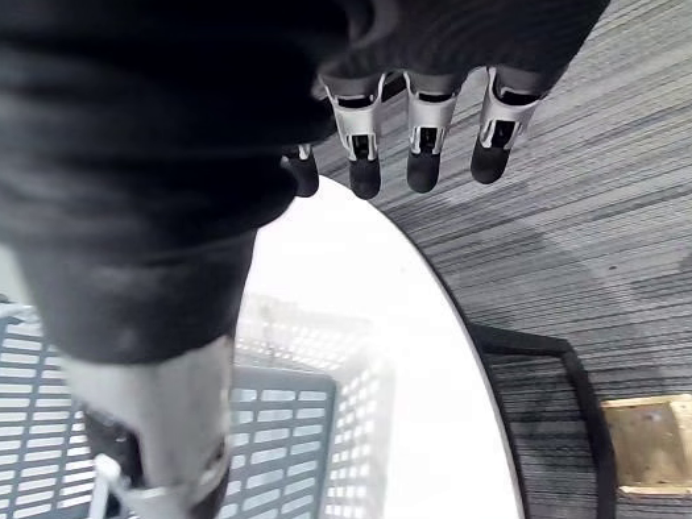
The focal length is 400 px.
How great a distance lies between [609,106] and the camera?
64.0cm

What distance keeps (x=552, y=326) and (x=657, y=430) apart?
0.185 m

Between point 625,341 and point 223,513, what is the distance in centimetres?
57.4

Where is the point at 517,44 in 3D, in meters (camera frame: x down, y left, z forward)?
(-0.042, -0.033, 0.077)

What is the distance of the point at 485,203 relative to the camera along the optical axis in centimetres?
74.5

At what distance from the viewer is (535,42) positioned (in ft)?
0.253

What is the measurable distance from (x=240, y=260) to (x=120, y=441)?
3.7 cm

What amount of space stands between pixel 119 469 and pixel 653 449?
674mm

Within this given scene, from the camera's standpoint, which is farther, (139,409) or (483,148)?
(483,148)

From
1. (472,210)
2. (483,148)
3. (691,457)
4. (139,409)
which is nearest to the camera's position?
(139,409)

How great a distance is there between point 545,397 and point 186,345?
67.9cm

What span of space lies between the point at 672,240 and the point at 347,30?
2.222 feet

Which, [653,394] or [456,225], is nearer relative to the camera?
[653,394]

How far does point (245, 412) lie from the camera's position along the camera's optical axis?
0.874 feet

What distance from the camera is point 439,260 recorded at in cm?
78.5

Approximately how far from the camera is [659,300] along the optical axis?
55.1 cm

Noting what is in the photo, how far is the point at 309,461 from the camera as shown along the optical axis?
1.017 ft

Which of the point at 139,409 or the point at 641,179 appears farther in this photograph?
the point at 641,179

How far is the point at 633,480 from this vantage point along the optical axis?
20.82 inches

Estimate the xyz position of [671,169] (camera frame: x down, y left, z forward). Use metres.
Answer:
(-0.132, -0.477, 0.570)

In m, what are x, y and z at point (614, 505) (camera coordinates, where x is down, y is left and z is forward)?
(0.335, -0.366, 0.533)

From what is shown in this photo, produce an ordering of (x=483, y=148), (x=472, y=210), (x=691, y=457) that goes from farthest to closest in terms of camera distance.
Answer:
(x=472, y=210) → (x=691, y=457) → (x=483, y=148)

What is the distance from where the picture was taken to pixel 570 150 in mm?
666
